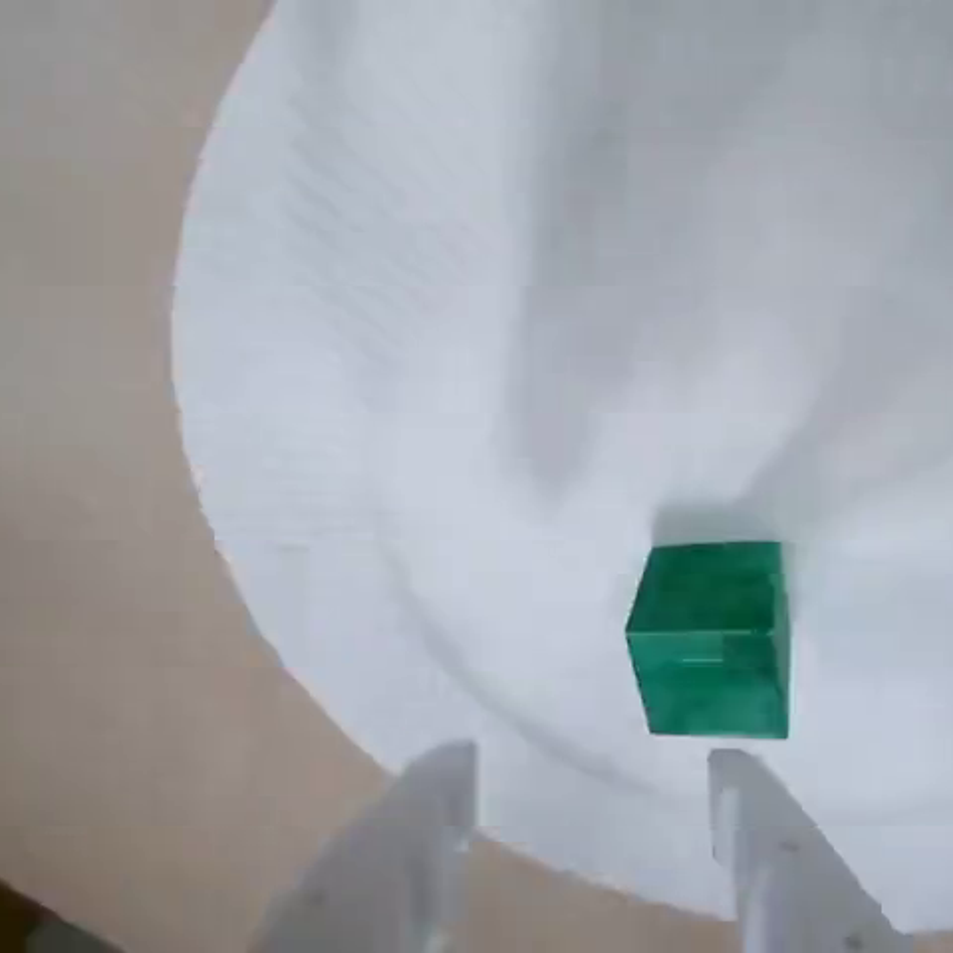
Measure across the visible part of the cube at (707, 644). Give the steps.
True span: about 3.0 cm
Edges: (707, 544), (707, 733)
Span in the image = 733 - 544 = 189 px
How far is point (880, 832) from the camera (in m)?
0.145
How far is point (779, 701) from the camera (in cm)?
9.8
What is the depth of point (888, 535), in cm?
11.1
